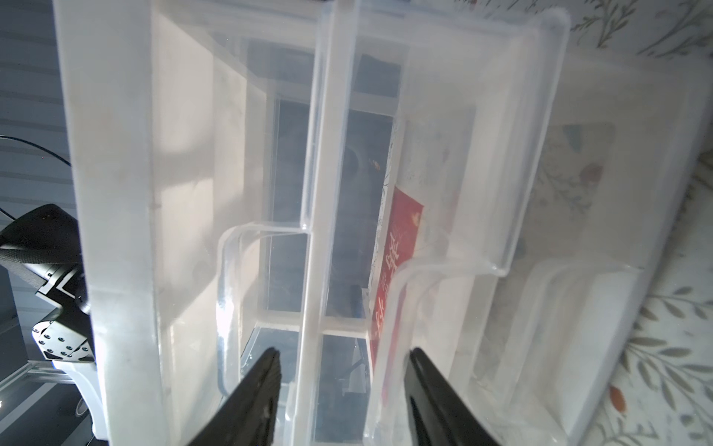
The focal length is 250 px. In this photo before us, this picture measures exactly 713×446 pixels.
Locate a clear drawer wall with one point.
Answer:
(313,270)

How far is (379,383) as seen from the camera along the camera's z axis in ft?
0.336

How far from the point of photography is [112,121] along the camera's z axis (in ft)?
0.255

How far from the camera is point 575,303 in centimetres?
13.5

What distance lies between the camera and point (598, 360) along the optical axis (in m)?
0.121

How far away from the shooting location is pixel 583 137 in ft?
0.457

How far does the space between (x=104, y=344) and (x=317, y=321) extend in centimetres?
8.5

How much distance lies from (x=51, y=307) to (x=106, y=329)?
28.4cm

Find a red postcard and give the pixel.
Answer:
[397,262]

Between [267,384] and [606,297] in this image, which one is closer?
[267,384]

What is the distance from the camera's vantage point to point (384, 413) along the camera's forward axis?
0.103 m

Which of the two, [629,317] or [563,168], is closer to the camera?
[629,317]

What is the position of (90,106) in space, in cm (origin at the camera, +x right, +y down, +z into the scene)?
(-7.7, -3.2, 7.5)

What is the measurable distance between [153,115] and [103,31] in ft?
0.075

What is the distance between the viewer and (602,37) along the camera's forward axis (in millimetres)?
135

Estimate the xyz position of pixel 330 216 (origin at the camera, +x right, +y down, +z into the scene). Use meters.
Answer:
(-0.005, -0.001, 0.079)

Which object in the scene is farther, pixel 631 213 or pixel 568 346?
pixel 568 346

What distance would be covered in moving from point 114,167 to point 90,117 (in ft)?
0.047

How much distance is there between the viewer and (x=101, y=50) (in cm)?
7.3
